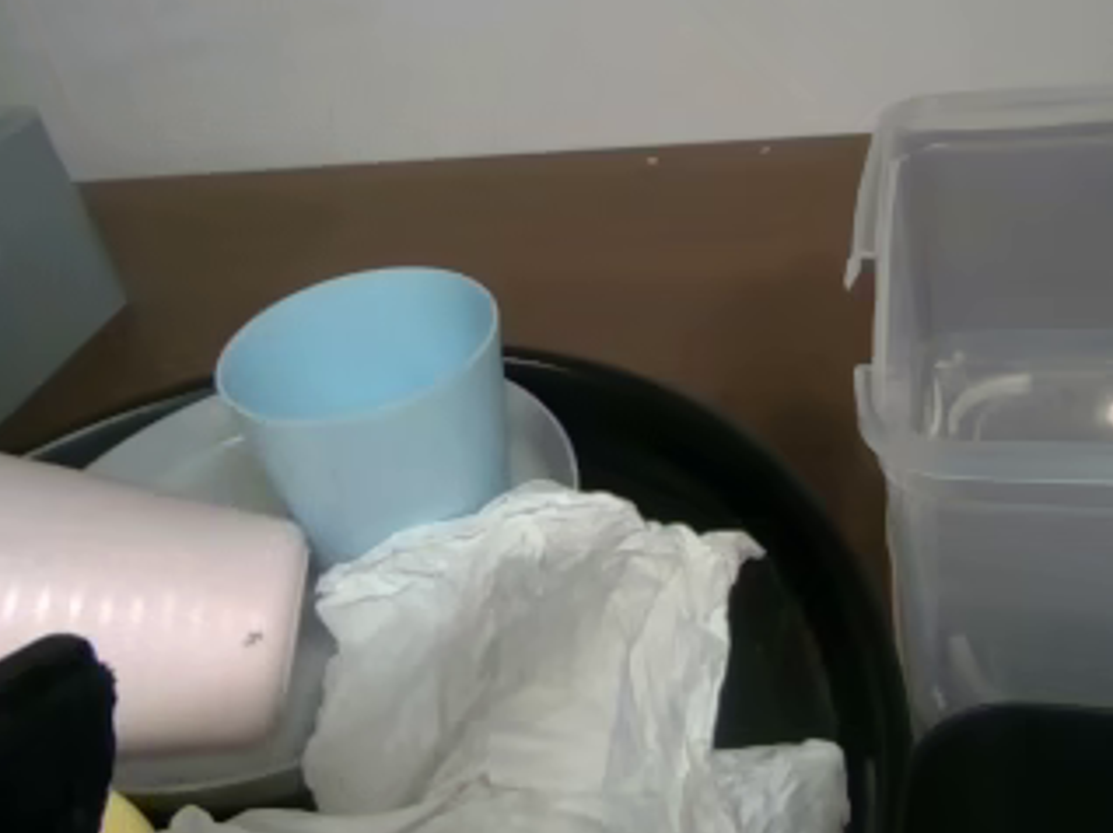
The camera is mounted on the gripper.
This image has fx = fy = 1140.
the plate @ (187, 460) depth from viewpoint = 407 mm
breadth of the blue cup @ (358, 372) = 69 mm
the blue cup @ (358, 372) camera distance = 345 mm
